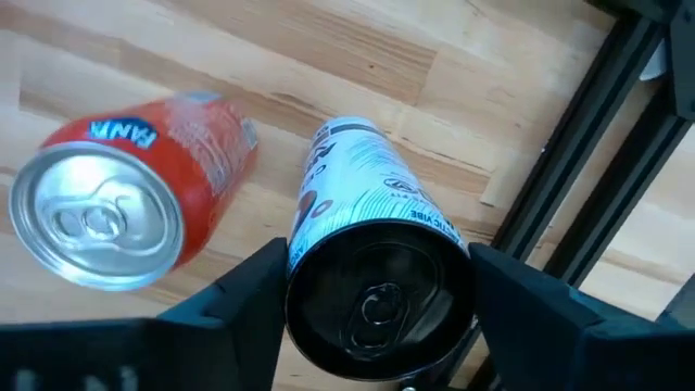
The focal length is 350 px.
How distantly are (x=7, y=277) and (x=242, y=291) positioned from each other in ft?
0.982

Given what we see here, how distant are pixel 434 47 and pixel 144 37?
0.176 metres

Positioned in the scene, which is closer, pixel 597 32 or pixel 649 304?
pixel 597 32

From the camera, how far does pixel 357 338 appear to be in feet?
0.319

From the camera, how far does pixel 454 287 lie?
0.319ft

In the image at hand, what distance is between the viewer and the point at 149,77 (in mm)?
214

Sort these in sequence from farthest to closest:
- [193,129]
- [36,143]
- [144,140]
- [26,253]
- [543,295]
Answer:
1. [26,253]
2. [36,143]
3. [193,129]
4. [144,140]
5. [543,295]

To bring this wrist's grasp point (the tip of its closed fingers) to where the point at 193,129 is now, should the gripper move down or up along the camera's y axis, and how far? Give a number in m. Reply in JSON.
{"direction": "up", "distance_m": 0.046}

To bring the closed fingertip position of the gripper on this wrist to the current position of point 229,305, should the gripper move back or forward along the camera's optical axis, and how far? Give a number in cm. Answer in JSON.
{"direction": "back", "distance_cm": 4.5}

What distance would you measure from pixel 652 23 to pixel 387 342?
249mm

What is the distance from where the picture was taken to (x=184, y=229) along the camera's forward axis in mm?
120

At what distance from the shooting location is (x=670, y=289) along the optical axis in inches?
12.09

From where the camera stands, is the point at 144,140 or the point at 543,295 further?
the point at 144,140

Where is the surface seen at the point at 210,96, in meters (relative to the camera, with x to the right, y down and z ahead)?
(-0.085, -0.059, 0.207)

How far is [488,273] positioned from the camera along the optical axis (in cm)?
9.2

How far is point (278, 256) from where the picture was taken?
0.089 metres

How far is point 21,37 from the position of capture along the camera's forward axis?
20.2cm

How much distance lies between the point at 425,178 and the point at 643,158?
0.149 metres

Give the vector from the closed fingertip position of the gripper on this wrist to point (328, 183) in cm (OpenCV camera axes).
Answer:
(-1.9, -2.3, 1.2)

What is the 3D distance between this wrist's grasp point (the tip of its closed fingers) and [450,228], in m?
0.022

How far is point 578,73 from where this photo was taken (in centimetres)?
23.3

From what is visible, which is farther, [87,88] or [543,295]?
[87,88]

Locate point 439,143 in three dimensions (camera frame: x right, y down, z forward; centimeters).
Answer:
(6.0, -3.6, 24.4)

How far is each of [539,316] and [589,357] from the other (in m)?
0.013

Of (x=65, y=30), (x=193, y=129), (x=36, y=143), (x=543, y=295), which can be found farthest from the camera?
(x=36, y=143)

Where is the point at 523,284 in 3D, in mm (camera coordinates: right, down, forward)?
(38, 20, 78)

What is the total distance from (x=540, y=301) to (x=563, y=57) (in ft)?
0.712
